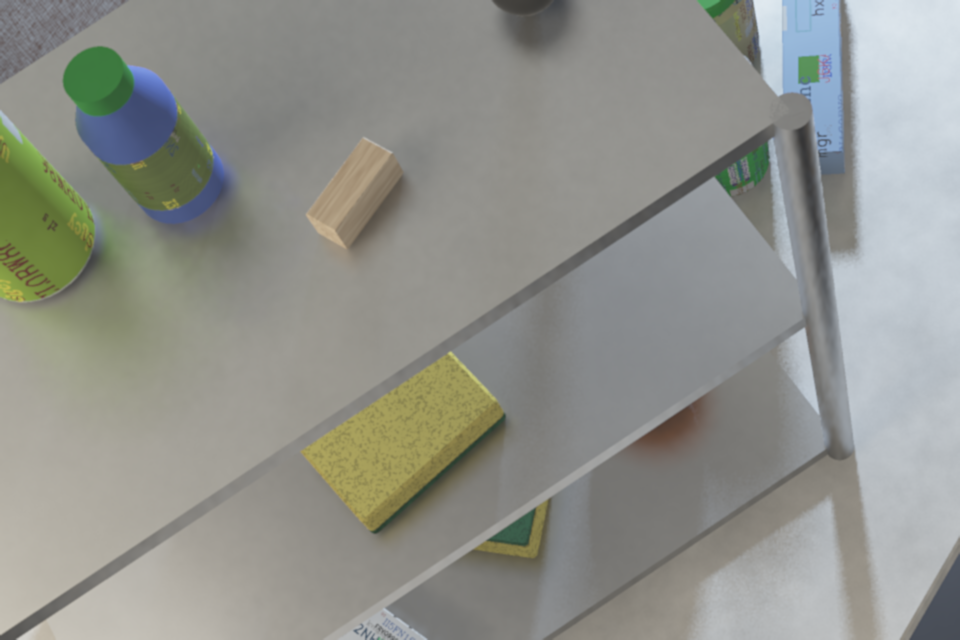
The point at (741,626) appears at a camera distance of 127.1cm.
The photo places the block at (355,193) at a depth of 88.4cm.
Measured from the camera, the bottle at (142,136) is 85.5cm away.
